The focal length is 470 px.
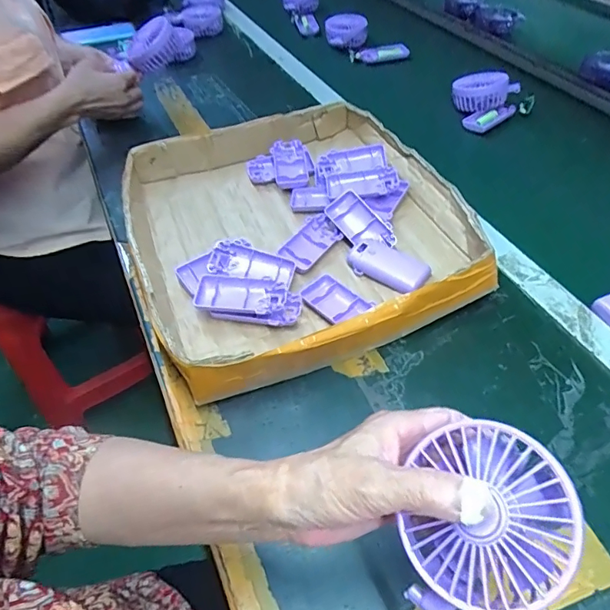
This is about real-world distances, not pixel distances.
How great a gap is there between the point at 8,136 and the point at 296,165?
1.416 feet

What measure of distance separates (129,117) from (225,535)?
0.729 metres

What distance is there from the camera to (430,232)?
584 millimetres

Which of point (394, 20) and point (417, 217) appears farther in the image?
point (394, 20)

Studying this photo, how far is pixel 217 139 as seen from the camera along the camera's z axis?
0.712 metres

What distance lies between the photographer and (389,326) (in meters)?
0.457

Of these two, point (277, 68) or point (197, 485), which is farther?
point (277, 68)

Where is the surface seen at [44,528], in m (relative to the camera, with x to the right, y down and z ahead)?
(-0.169, 0.145, 0.316)

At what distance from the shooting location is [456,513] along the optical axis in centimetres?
22.2

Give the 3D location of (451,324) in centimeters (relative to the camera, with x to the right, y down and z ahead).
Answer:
(15.8, 2.1, 50.5)

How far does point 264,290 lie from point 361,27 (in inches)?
31.99

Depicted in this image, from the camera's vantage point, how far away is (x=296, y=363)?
0.447 metres

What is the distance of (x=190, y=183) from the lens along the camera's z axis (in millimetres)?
713

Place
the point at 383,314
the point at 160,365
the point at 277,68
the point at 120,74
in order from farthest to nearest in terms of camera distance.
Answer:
the point at 277,68 > the point at 120,74 > the point at 160,365 > the point at 383,314

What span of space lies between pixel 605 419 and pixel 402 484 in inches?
12.12

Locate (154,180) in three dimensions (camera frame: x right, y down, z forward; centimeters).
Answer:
(-22.1, -18.5, 70.2)

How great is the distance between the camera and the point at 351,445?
26.0 cm

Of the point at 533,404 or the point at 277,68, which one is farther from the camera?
the point at 277,68

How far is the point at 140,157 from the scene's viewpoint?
669mm

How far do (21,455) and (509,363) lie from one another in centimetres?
42.6

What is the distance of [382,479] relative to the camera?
23.4 cm

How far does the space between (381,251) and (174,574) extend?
0.405 m

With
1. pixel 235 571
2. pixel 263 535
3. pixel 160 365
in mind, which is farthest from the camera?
pixel 160 365
